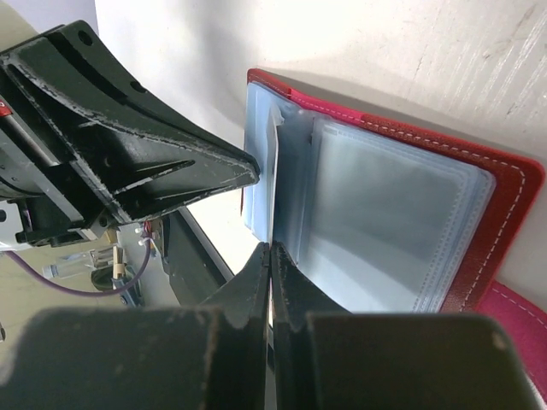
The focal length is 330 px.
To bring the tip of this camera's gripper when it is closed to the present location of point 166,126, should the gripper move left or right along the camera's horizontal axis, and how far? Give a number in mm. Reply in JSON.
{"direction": "left", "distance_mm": 55}

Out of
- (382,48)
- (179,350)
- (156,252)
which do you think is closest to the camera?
(179,350)

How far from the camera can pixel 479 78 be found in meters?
0.100

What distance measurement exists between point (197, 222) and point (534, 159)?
0.964 feet

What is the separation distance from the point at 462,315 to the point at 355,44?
12.8cm

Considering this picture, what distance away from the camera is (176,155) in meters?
0.180

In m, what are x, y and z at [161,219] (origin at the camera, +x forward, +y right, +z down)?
(0.423, -0.143, 0.012)

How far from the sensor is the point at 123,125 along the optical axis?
16.1 cm

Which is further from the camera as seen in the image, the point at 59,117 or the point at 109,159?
the point at 109,159

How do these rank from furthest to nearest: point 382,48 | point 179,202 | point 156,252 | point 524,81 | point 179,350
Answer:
point 156,252 > point 179,202 > point 382,48 > point 524,81 > point 179,350

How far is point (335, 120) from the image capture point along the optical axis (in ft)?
0.472

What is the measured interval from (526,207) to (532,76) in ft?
0.119

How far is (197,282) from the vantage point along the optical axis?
37.0cm

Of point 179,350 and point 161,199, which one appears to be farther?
point 161,199

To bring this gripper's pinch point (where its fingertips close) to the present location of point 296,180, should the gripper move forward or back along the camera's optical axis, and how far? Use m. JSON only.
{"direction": "forward", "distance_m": 0.020}

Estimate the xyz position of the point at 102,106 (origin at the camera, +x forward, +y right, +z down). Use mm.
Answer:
(160, -83, -50)

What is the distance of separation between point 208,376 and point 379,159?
11.5cm

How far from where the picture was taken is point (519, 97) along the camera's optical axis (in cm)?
9.3

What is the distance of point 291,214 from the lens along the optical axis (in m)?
0.178

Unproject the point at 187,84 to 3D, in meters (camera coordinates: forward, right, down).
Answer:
(0.284, -0.074, -0.106)

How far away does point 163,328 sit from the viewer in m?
0.033

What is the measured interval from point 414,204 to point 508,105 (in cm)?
4.2

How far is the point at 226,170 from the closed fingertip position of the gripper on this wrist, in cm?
5.8

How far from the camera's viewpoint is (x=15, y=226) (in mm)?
375

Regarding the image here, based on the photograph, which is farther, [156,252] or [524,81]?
[156,252]

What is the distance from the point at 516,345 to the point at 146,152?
179 millimetres

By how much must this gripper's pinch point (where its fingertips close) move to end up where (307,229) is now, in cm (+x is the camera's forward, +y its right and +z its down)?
(2.7, 1.9, -0.7)
